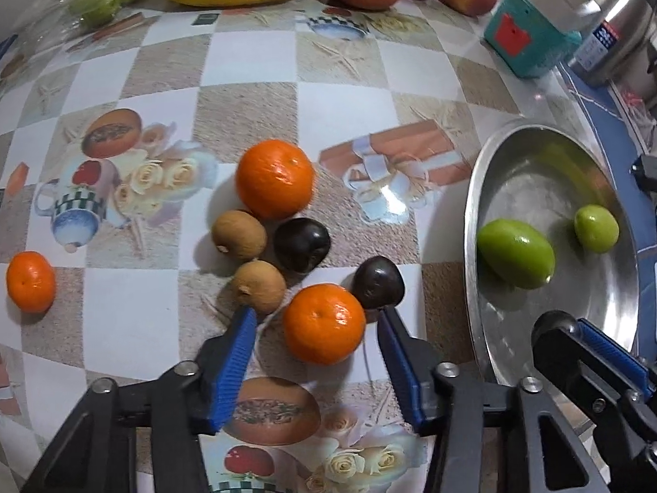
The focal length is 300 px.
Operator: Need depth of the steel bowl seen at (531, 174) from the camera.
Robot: The camera is 0.185 m from the steel bowl seen at (531, 174).
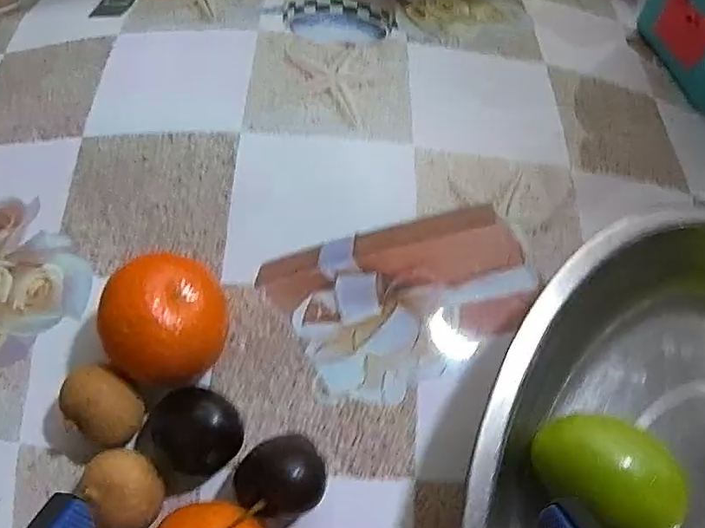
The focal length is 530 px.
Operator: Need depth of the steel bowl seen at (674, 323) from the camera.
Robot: The camera is 0.175 m from the steel bowl seen at (674, 323).
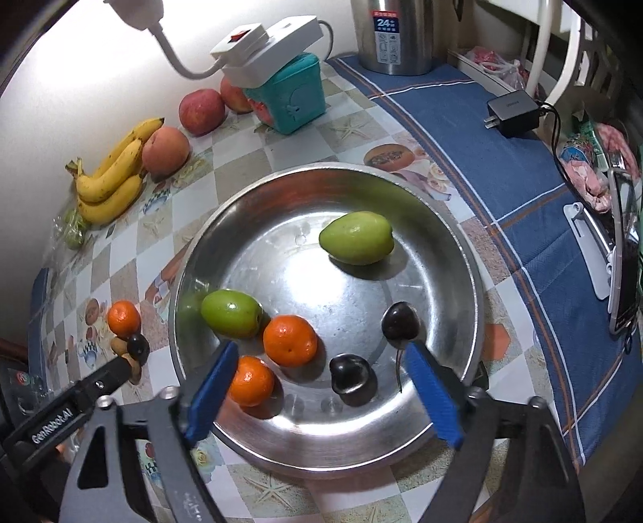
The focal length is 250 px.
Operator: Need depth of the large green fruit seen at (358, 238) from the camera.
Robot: The camera is 0.165 m from the large green fruit seen at (358, 238).
